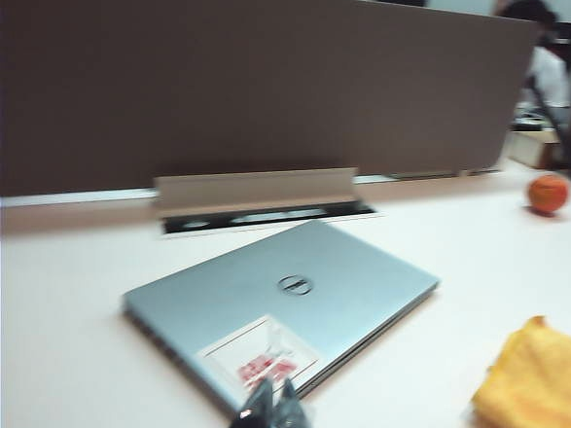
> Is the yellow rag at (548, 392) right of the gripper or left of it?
That's right.
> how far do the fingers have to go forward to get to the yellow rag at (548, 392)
22.4 centimeters from the fingertips.
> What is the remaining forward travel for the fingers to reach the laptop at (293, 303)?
Something like 33.0 centimeters.
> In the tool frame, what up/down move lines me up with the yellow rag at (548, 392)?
It's 26.6 centimeters down in the gripper's frame.
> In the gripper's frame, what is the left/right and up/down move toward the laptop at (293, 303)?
Move the gripper 2.4 centimeters left and 24.9 centimeters down.
